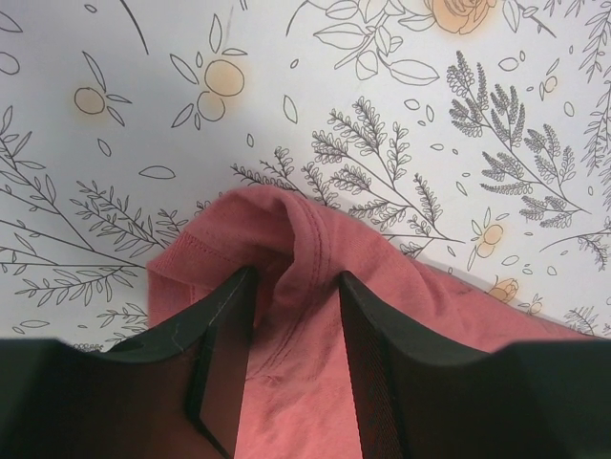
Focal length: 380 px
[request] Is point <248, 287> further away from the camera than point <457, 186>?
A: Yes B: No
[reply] B
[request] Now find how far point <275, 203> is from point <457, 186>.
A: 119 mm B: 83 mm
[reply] B
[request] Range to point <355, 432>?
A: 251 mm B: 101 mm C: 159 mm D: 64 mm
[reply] B
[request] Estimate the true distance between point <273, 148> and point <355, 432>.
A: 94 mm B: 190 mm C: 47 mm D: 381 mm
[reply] A
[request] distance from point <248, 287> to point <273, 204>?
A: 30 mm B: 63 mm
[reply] A
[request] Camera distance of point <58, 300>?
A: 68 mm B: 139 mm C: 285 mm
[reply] B
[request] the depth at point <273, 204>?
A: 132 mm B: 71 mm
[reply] A
